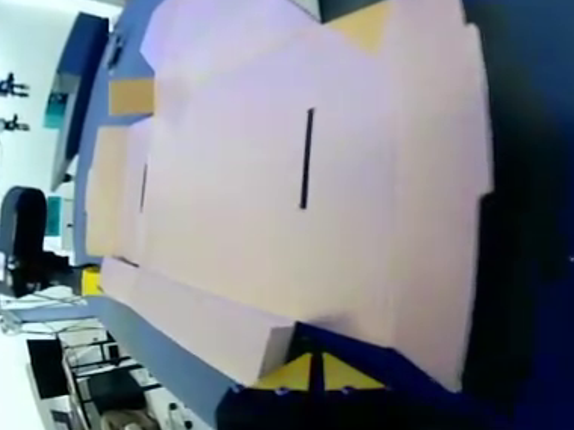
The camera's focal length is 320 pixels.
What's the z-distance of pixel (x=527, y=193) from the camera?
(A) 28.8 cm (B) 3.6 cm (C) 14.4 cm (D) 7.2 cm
(D) 7.2 cm
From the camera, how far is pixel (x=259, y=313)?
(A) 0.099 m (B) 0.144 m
(B) 0.144 m
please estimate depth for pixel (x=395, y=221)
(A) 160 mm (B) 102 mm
(B) 102 mm
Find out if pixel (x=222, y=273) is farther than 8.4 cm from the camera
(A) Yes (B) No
(A) Yes
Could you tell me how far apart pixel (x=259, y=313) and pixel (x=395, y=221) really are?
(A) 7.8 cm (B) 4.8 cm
(A) 7.8 cm
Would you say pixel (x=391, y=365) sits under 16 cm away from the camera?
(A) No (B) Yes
(B) Yes
